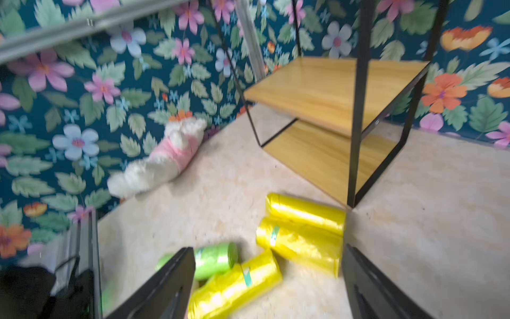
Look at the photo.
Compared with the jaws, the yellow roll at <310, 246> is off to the right.
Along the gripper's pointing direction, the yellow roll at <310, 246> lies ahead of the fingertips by 11.8 centimetres.
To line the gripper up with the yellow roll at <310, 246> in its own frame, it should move 6.9 centimetres to the right and 14.2 centimetres down.
